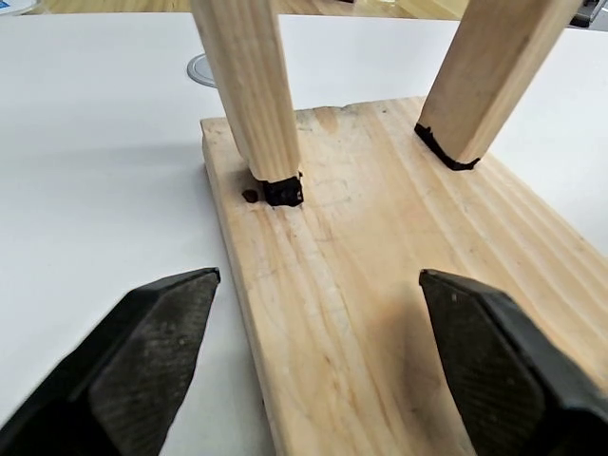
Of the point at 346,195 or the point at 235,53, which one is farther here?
the point at 346,195

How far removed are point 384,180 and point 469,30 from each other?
71 mm

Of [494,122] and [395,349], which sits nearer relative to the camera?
[395,349]

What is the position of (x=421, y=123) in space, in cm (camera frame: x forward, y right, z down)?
(16.0, 6.1, -7.0)

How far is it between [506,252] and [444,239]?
0.026m

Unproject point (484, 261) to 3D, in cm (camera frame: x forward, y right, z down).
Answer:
(11.5, 6.9, 0.5)

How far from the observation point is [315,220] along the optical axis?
119mm

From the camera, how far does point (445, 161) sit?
0.490 ft

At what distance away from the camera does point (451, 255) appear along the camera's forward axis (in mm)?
116

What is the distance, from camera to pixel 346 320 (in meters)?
0.095

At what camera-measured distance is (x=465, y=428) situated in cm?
7.1

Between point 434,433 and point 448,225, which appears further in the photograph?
point 448,225

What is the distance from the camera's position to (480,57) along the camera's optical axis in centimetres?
12.2

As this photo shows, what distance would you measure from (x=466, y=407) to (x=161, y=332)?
75 mm

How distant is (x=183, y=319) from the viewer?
0.074 m

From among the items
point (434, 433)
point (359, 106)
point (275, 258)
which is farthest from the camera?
point (359, 106)

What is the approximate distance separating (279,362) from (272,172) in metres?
0.070

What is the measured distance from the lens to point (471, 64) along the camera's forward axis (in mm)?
127

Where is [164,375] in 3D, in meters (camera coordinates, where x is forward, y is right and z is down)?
(0.066, -0.034, 0.029)

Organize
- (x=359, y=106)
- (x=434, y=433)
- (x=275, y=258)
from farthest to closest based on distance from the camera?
1. (x=359, y=106)
2. (x=275, y=258)
3. (x=434, y=433)

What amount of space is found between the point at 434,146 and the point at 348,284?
100 millimetres

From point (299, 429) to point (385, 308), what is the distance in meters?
0.046

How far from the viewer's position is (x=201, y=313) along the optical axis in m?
0.082
